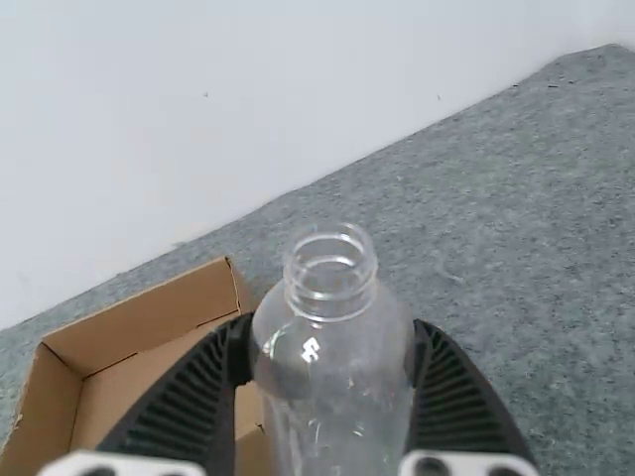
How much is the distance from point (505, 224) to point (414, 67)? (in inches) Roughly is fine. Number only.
9
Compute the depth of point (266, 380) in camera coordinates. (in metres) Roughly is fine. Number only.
0.12
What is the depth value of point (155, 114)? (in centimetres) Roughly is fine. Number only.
42
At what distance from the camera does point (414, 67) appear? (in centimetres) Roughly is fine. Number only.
49
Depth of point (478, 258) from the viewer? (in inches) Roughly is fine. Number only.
14
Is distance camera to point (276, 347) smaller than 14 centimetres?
Yes.
